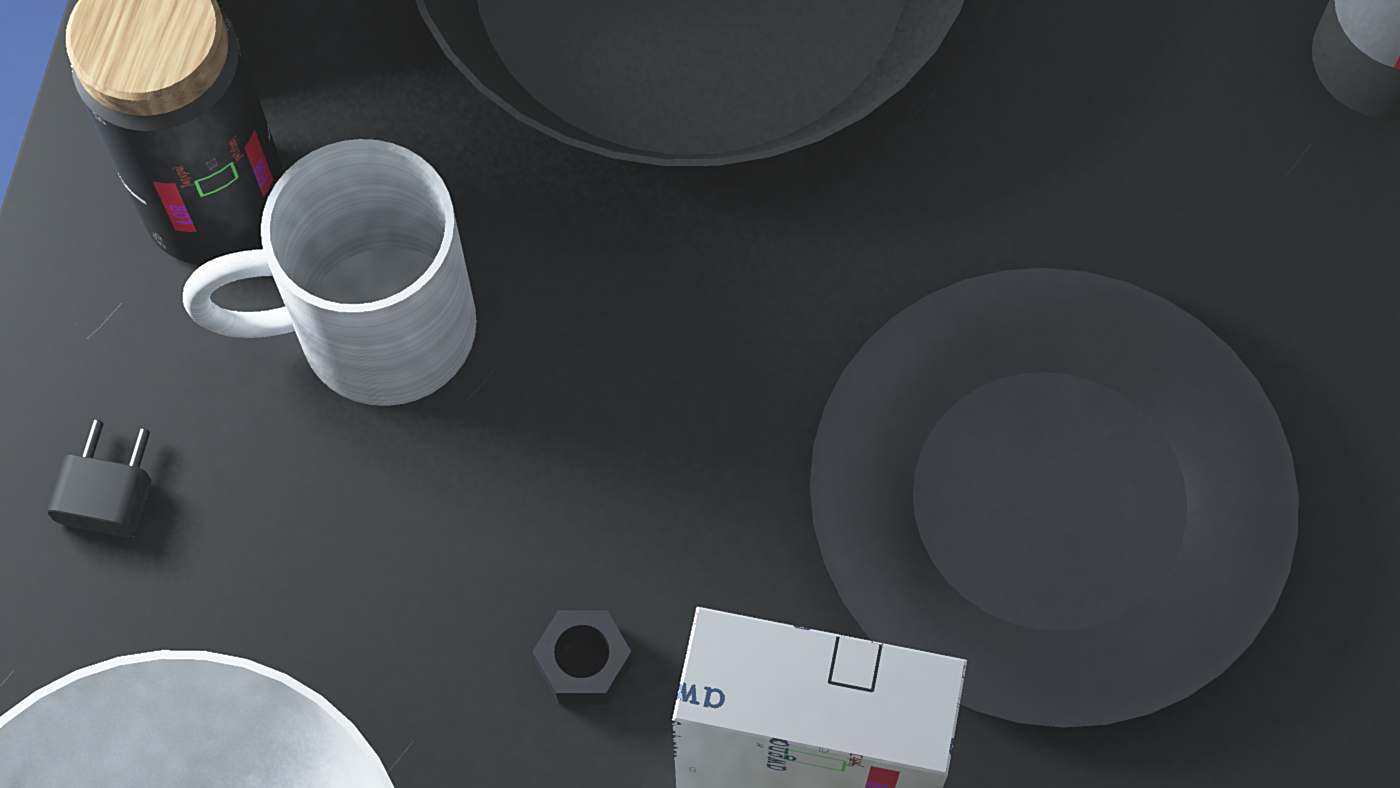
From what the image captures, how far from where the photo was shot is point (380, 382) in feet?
3.032

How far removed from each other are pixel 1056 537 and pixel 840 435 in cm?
9.2

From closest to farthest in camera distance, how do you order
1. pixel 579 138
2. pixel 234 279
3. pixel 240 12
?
pixel 234 279 → pixel 579 138 → pixel 240 12

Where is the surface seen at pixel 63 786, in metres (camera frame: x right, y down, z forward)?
(-0.233, 0.143, 0.870)

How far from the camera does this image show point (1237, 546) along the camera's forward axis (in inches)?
35.86

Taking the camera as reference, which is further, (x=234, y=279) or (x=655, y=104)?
(x=655, y=104)

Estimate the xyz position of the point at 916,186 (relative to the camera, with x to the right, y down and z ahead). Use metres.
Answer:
(0.089, -0.086, 0.982)

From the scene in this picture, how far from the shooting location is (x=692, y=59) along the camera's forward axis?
3.284ft

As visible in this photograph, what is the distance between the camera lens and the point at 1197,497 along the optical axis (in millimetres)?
924

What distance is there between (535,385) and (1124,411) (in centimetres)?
23.4

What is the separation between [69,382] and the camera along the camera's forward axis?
0.951 m

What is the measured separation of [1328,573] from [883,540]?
0.173 meters

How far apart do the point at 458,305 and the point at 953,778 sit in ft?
0.850

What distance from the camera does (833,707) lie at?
71.7cm

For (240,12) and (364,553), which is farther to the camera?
(240,12)

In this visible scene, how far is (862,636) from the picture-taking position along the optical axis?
0.910 metres

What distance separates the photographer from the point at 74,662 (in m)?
0.907
